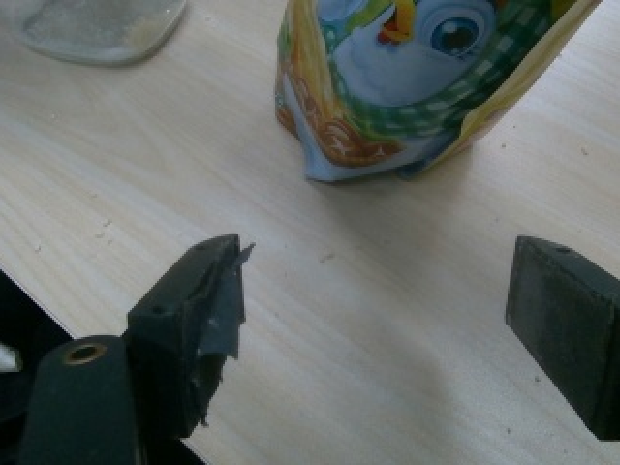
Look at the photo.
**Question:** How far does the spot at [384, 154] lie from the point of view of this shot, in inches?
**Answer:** ~5.3 inches

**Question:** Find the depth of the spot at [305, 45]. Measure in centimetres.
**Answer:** ~13.3 centimetres

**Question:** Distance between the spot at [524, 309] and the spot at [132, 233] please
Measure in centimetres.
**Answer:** ~12.8 centimetres

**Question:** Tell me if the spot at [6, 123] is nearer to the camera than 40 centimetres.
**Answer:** Yes

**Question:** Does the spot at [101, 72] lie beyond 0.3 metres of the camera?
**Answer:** No

